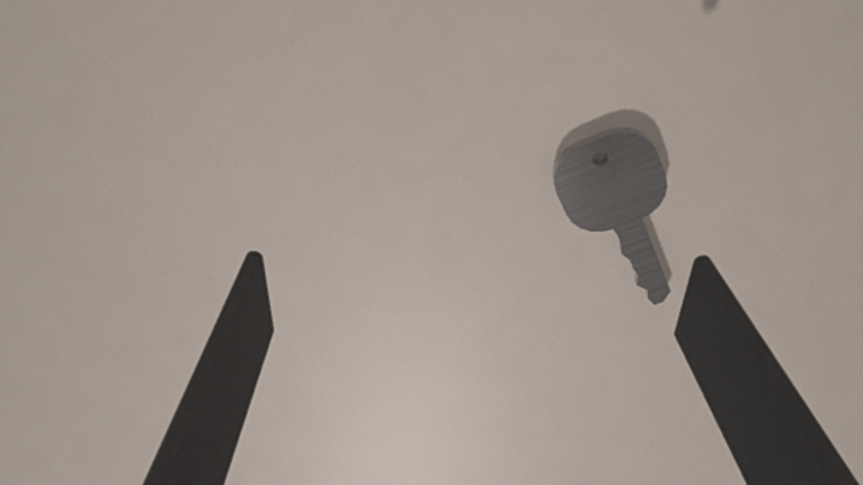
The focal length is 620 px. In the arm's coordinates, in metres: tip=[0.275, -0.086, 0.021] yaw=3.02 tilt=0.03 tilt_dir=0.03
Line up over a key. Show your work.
Key: at (617, 196)
Going straight down, the gripper lands at: (472, 193)
Error right in the image ≈ 0.038 m
Error up in the image ≈ 0.002 m
Image right, in the arm's axes = (cos(yaw), sin(yaw)) = (cos(3.02), sin(3.02)) = (-0.993, 0.121)
Image up, in the arm's axes = (-sin(yaw), cos(yaw)) = (-0.121, -0.993)
Move = error right × image right + error up × image up = 0.038 × (-0.993, 0.121) + 0.002 × (-0.121, -0.993) = (-0.038, 0.003) m
Target = tip + move = (0.275, -0.086) + (-0.038, 0.003) = (0.237, -0.083) m
Length of the move = √((-0.038)² + 0.003²) = 0.038 m
Lined up already (within 0.02 m)? 0.038 ≥ 0.02, so no
